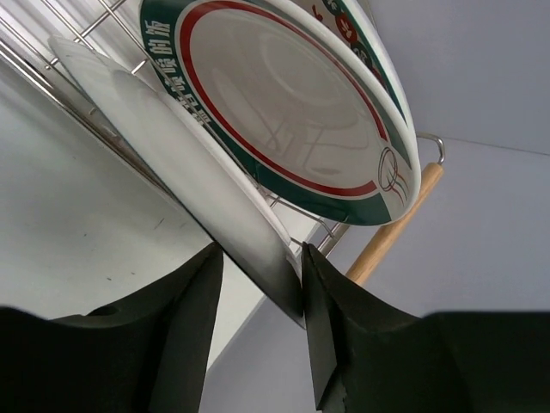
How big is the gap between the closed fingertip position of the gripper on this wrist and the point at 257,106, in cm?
13.5

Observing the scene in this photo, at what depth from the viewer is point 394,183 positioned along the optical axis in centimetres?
19.1

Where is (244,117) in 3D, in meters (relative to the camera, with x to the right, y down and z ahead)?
(-0.024, -0.074, 0.267)

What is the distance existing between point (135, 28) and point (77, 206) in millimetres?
152

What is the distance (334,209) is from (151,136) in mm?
193

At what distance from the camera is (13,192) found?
25.5 cm

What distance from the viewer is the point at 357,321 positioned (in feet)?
0.214

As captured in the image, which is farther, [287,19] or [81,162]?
[81,162]

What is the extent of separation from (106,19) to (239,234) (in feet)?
0.763

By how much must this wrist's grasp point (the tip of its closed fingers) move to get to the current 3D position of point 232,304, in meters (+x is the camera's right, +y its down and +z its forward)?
(-0.048, 0.102, 0.282)

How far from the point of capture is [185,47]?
8.57 inches

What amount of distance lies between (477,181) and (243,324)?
36.4cm

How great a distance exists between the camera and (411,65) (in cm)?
43.2

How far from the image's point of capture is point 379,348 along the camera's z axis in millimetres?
46

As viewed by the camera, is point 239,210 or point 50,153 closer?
point 239,210

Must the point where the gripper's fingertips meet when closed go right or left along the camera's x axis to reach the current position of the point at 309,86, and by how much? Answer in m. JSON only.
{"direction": "right", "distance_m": 0.026}

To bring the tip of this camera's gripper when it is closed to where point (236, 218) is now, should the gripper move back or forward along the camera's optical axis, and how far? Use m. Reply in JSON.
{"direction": "back", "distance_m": 0.041}

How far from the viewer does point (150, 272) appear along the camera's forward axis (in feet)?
1.138

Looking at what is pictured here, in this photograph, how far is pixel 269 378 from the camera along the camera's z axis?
17.38 inches

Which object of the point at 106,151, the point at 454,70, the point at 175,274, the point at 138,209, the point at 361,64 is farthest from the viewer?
the point at 454,70

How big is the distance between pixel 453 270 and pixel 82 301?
15.71 inches

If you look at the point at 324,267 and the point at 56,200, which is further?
the point at 56,200

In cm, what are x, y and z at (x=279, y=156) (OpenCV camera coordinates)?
(0.4, -4.6, 28.1)

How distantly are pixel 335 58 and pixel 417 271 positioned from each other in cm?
34.1

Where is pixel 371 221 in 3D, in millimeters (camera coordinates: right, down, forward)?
(67, 7, 235)

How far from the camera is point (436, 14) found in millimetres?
353

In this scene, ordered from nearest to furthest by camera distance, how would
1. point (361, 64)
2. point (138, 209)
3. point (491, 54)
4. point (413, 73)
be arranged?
point (361, 64) → point (138, 209) → point (491, 54) → point (413, 73)
